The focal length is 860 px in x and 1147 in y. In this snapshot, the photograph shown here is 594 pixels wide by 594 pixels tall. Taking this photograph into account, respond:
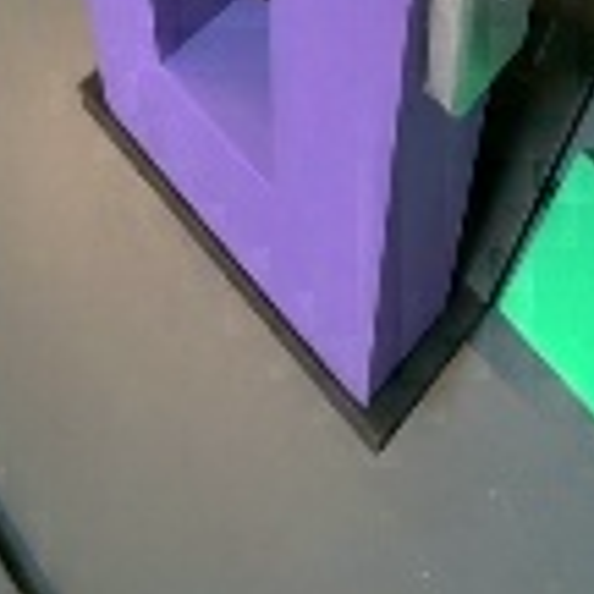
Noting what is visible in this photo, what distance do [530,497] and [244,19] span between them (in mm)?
117

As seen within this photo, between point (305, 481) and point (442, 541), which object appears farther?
point (305, 481)

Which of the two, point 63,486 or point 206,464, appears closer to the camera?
point 206,464

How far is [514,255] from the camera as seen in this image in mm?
219

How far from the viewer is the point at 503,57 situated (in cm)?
13.1

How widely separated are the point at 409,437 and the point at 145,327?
10.1 cm

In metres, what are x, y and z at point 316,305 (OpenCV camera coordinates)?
(0.005, 0.001, 0.196)

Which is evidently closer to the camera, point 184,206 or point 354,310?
point 354,310

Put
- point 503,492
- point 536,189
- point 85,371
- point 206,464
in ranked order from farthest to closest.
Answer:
1. point 85,371
2. point 206,464
3. point 503,492
4. point 536,189

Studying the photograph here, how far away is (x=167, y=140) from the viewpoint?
0.710 ft

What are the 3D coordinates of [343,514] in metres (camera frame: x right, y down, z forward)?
(0.014, 0.047, 0.257)

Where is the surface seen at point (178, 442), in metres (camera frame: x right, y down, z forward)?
(-0.038, 0.035, 0.291)

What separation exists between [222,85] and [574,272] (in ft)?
0.276

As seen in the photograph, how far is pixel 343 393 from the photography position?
8.16 inches

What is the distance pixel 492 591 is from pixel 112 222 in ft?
0.507

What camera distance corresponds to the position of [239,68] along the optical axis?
0.652 feet

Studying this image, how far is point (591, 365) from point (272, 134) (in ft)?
0.252

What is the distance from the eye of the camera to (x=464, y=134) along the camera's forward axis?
6.53 inches

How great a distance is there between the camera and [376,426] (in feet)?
0.670

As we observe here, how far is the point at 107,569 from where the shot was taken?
316 millimetres

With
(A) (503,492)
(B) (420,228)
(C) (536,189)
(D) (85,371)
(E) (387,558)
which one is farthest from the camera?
(D) (85,371)

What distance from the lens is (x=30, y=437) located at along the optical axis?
335 millimetres

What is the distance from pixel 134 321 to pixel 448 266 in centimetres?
13.8
